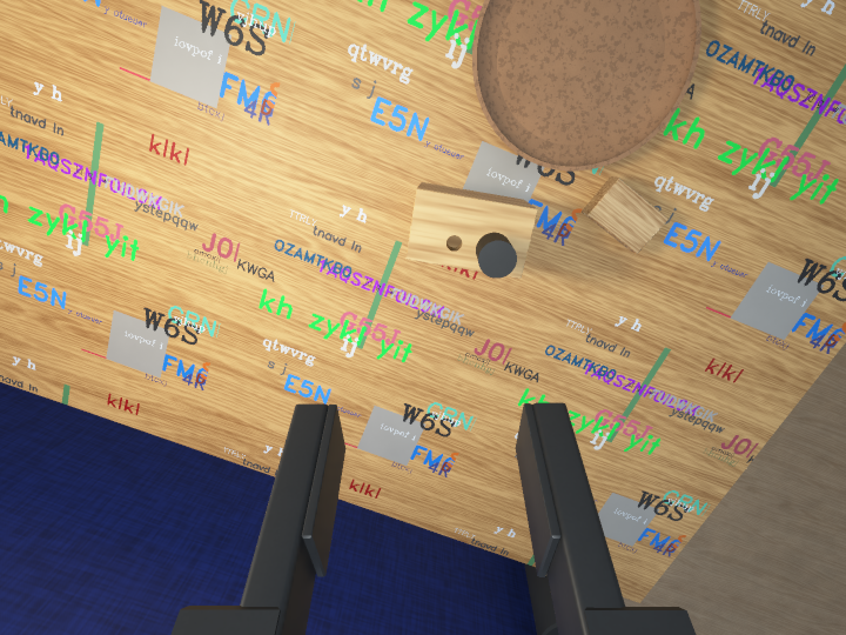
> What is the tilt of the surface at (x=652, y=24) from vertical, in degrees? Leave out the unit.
90
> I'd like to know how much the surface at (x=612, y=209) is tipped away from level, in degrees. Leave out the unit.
0
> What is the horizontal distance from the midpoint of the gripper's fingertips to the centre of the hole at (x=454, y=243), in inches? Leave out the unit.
0.4
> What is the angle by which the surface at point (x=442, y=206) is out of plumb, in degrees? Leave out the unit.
90
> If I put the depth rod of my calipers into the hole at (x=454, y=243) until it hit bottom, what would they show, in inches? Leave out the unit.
0.6
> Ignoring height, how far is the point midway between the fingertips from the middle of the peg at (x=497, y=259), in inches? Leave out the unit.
1.7
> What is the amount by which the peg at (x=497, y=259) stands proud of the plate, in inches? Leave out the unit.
1.4
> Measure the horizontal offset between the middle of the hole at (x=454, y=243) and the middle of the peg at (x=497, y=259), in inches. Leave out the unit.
1.3
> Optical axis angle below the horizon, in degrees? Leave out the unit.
70
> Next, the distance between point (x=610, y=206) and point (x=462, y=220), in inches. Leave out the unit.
5.6
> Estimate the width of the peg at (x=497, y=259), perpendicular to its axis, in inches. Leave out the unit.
1.1
